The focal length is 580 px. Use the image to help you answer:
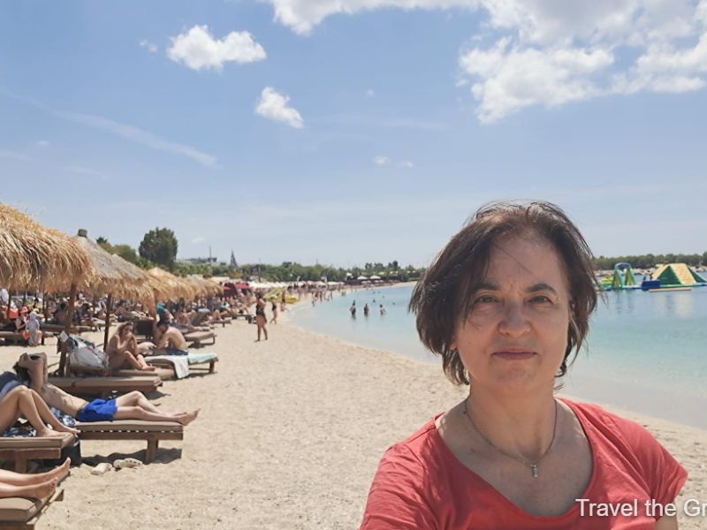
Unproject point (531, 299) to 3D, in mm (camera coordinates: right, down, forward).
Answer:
(364, 70, 1184)

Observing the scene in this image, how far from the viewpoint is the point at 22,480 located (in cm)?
384

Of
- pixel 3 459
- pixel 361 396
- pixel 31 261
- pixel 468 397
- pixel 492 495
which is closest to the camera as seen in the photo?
pixel 492 495

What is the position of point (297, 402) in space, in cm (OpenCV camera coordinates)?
(-88, 218, 928)

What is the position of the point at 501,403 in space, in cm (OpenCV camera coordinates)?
(30, 28, 119)

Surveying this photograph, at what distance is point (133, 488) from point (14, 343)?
1313 cm

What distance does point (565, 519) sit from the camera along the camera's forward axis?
1080 mm

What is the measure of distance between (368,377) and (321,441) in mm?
5949

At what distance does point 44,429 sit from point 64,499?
2.55 feet

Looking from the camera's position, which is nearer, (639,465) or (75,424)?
(639,465)

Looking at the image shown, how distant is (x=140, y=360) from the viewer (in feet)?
30.6

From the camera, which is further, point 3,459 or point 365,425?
point 365,425

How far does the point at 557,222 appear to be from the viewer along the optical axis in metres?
1.28

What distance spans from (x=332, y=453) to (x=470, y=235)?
550 cm

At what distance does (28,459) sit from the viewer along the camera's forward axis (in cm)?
503

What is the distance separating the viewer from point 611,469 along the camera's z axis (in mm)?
1196

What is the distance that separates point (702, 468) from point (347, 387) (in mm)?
6230

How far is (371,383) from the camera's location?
11.8 m

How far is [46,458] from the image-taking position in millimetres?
4671

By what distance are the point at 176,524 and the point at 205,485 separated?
88cm

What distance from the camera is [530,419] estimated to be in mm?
1214

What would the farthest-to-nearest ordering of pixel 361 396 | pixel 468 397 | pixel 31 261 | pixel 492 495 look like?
1. pixel 361 396
2. pixel 31 261
3. pixel 468 397
4. pixel 492 495

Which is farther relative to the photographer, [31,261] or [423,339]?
[31,261]
